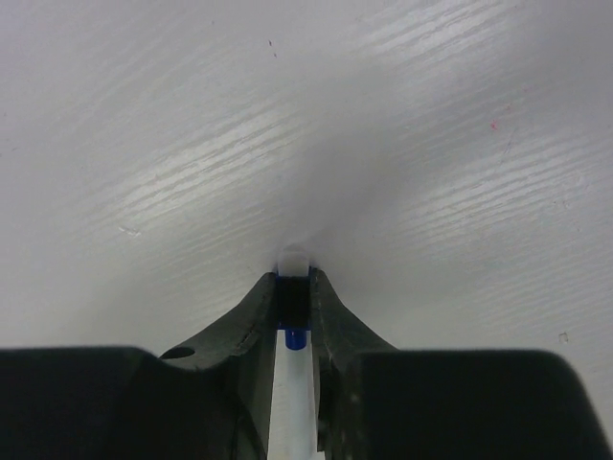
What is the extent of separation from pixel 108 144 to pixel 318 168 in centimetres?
7.7

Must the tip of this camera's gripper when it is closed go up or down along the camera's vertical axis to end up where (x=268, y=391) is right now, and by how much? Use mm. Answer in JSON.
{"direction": "down", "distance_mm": 24}

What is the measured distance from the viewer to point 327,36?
0.12 meters

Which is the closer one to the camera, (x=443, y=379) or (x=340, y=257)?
(x=443, y=379)

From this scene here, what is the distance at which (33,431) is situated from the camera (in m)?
0.03

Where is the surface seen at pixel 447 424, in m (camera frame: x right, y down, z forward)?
(0.011, 0.015, 0.030)

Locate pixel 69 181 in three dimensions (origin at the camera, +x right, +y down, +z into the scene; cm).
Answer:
(-9.1, -2.0, 14.3)

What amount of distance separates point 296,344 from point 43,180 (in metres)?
0.12

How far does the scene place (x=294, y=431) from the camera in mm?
175

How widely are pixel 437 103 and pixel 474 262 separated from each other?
0.06 metres

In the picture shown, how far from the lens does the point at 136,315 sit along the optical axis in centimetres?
16.1

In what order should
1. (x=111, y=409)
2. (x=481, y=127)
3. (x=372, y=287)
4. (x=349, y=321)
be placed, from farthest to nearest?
(x=372, y=287) → (x=481, y=127) → (x=349, y=321) → (x=111, y=409)

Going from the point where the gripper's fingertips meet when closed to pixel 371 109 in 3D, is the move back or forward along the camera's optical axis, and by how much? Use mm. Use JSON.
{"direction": "back", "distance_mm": 24}

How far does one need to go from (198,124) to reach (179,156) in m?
0.01

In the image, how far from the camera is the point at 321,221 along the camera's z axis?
14.0 centimetres

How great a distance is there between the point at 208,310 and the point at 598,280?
150 mm

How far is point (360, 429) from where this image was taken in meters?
0.03

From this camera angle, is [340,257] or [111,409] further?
[340,257]

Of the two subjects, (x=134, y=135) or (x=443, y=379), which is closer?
(x=443, y=379)

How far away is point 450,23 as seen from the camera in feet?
0.38

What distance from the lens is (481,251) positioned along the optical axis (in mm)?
138

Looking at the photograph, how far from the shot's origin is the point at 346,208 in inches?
5.41

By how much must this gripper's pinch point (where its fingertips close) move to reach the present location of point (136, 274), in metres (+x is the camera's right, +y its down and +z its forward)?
(-0.065, -0.002, 0.005)

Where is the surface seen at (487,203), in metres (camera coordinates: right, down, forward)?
(0.063, -0.010, 0.132)

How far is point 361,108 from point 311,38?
2.7cm

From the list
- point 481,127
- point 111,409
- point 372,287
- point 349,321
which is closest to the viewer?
point 111,409

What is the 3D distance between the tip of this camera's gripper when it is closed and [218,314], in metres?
0.04
